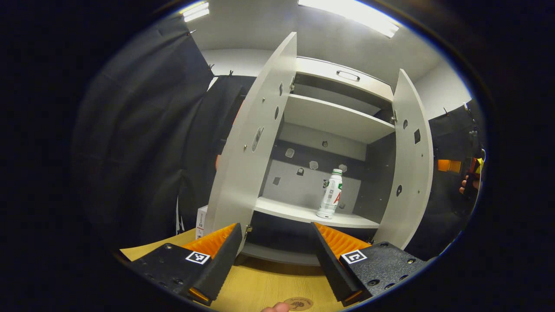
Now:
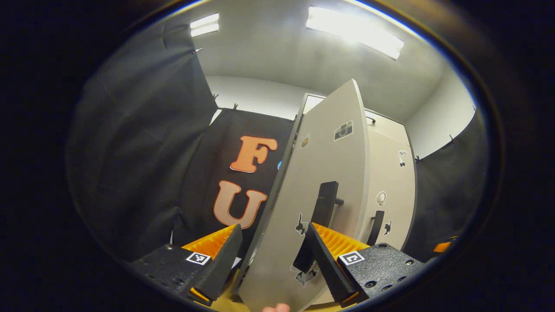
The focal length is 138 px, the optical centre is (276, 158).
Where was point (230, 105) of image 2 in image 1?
[226, 72]
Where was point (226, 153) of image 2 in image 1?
[225, 113]
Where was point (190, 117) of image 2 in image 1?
[189, 86]
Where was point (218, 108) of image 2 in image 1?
[215, 76]
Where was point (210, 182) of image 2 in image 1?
[211, 142]
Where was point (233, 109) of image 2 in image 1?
[229, 75]
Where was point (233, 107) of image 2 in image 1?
[228, 74]
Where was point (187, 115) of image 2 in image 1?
[185, 84]
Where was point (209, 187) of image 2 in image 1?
[211, 147]
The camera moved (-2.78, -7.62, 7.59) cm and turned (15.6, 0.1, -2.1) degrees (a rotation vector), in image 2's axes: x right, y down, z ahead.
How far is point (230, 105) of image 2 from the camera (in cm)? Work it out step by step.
Same point in image 1: (226, 72)
Lens distortion: too large to triangulate
Depth by eye ≈ 112.9 cm
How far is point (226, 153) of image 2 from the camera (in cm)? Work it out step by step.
Same point in image 1: (225, 113)
Lens distortion: too large to triangulate
Depth by eye ≈ 88.7 cm
